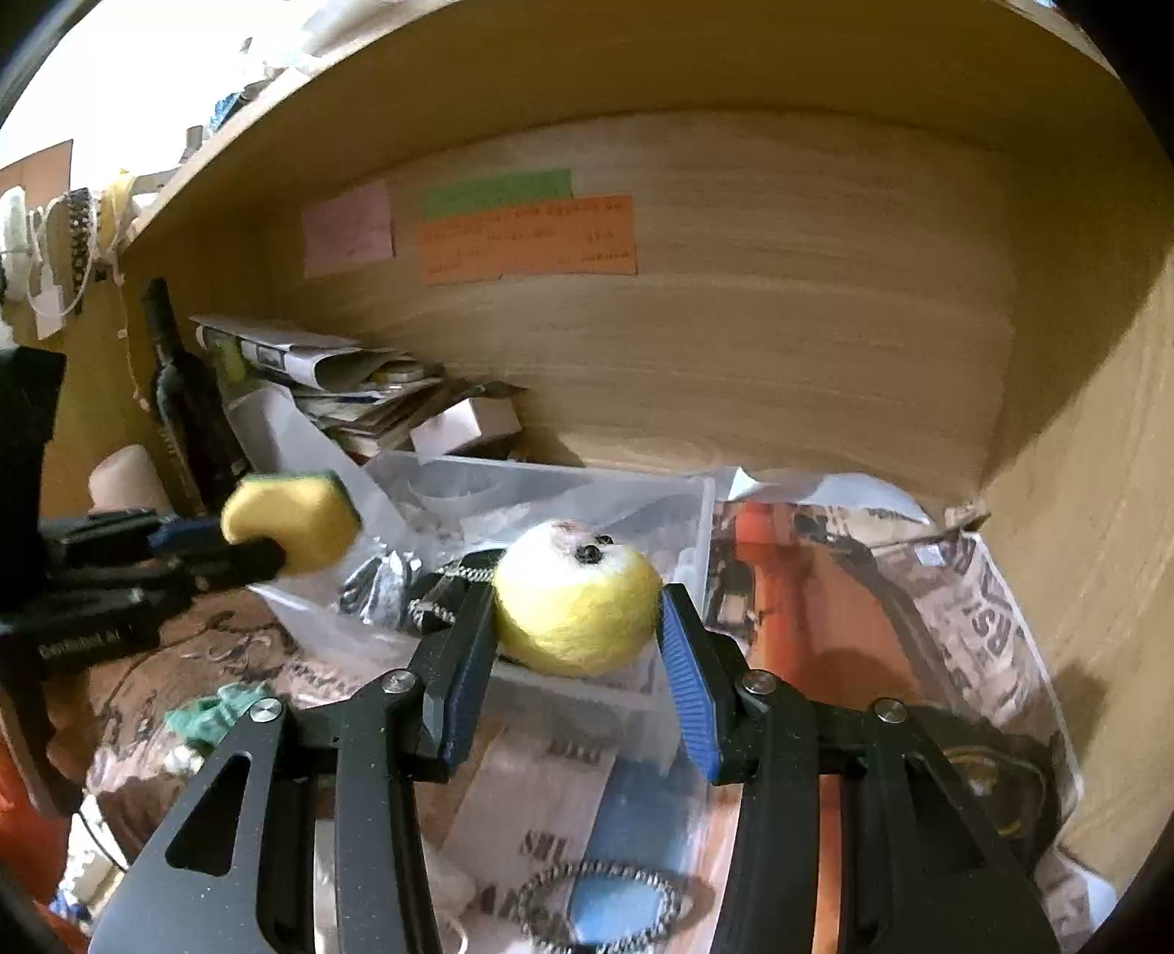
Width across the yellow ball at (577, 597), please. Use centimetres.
4.2 centimetres
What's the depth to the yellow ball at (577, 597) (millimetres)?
106 millimetres
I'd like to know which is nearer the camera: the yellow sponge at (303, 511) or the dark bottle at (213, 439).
the yellow sponge
